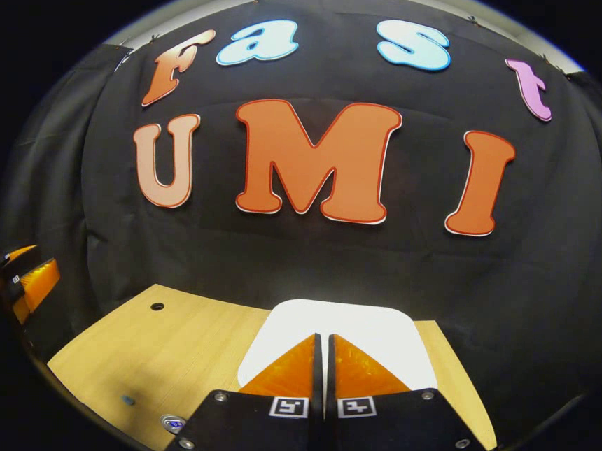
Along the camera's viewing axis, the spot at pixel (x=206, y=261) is 61.4 centimetres out.
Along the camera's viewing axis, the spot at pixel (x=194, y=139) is 49.4 centimetres out.
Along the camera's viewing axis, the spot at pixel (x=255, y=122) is 44.6 centimetres out.
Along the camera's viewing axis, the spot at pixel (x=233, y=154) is 48.5 centimetres out.
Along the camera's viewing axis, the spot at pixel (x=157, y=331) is 42.8 centimetres out.
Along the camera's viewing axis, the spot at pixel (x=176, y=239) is 61.7 centimetres out.
